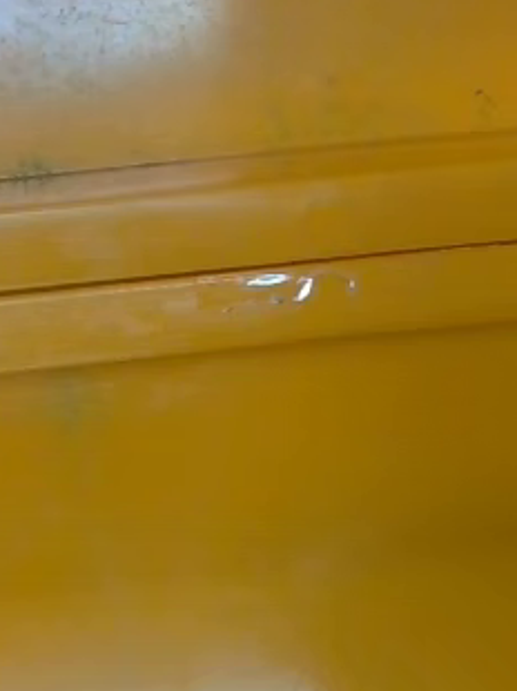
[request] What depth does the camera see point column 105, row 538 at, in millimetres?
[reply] Approx. 256 millimetres.
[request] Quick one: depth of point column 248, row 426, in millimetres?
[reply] Approx. 247 millimetres.
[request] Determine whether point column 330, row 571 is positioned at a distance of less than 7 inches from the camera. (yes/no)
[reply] No.
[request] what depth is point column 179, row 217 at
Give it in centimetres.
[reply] Approx. 17.2 centimetres.
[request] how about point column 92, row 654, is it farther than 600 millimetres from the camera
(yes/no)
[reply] No.
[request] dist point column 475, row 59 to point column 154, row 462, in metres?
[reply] Approx. 0.136 metres.
